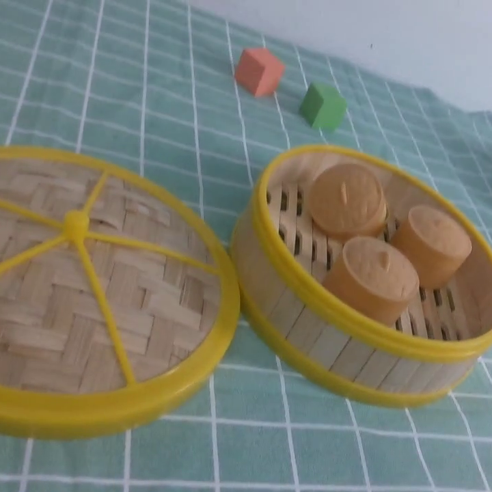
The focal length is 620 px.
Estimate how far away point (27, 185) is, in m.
0.39
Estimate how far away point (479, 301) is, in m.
0.52
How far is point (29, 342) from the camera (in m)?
0.32
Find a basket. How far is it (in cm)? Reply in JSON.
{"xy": [393, 366], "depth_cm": 41.2}
